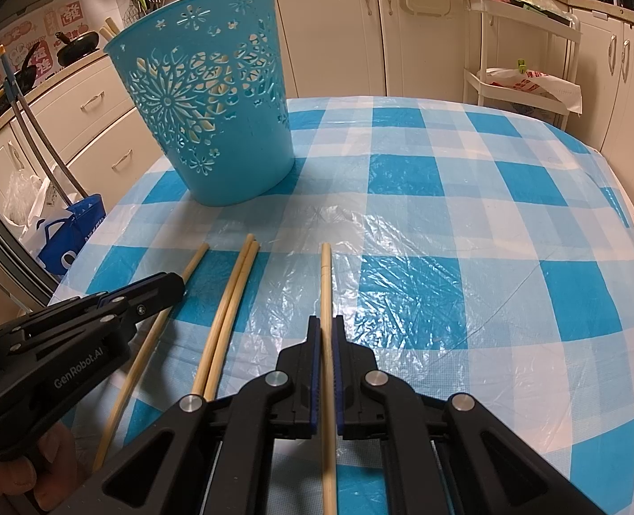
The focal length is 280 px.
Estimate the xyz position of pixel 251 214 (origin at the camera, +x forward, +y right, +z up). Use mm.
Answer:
(201, -50, 32)

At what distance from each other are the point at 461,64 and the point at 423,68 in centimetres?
14.9

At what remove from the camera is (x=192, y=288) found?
0.165 m

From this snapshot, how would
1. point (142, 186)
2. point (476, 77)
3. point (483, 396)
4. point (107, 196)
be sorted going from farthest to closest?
point (107, 196), point (476, 77), point (142, 186), point (483, 396)

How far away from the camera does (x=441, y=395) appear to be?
10.1 centimetres

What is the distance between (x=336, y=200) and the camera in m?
0.195

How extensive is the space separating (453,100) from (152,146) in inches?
55.75

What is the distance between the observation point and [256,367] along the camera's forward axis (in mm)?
126

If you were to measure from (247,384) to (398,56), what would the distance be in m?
1.100

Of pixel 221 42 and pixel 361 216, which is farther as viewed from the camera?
pixel 361 216

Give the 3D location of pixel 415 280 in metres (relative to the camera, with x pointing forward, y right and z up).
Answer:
(0.143, 0.053, -0.012)

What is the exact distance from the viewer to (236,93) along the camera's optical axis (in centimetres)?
14.6

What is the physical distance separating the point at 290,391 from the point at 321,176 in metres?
0.178

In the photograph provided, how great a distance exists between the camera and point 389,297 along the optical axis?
0.456 ft

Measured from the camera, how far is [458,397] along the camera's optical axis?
63mm

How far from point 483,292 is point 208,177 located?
199 millimetres

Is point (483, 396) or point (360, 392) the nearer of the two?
point (360, 392)

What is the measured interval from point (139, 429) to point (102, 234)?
0.215m

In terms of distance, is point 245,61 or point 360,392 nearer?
point 360,392

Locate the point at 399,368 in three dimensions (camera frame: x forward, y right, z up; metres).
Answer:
(0.114, 0.037, -0.050)

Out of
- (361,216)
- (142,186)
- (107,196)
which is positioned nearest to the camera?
(361,216)

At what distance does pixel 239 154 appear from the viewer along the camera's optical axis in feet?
0.593

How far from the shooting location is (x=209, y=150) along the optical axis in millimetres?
170
